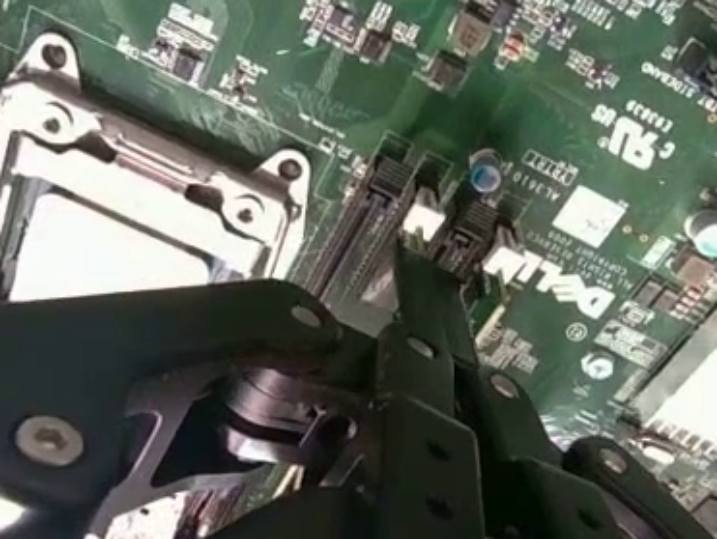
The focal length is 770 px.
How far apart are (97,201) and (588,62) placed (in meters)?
0.113

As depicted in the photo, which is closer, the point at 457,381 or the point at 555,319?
the point at 457,381

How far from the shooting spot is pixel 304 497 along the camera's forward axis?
0.086 m

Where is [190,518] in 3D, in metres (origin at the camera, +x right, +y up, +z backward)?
(-0.052, -0.077, -0.232)

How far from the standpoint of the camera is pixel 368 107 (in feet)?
0.559

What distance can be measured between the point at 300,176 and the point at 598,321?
0.082 m

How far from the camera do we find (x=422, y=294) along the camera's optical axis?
0.148m

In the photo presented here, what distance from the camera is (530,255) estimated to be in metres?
0.185

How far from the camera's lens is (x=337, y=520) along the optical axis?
0.085 metres

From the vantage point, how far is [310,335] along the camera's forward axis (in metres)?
0.118

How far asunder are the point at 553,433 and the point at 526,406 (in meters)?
0.088

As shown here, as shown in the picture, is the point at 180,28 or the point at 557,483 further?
the point at 180,28

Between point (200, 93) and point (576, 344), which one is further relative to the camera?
point (576, 344)

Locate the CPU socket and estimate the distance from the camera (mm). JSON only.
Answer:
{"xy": [113, 203], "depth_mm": 179}

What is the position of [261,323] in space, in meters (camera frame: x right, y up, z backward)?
(-0.014, -0.008, -0.112)

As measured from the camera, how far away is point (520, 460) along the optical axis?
4.06 inches

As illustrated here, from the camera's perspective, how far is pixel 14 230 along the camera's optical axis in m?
0.186
